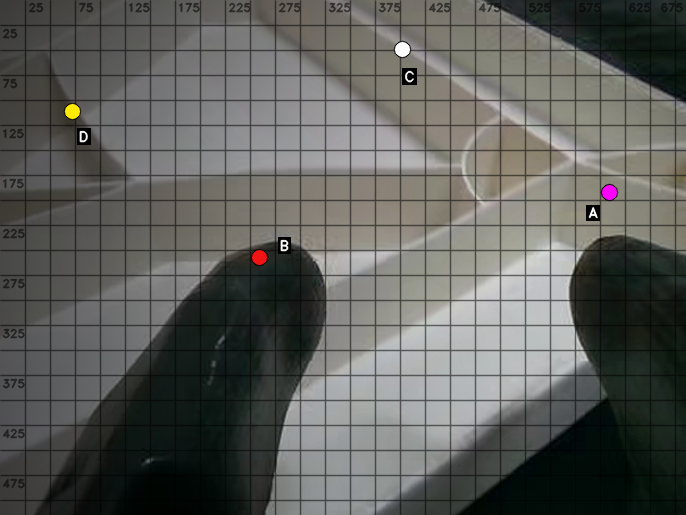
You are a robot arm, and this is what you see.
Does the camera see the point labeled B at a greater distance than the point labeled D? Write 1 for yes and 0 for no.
0
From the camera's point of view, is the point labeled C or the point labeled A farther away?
The point labeled C.
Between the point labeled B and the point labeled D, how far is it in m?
0.165 m.
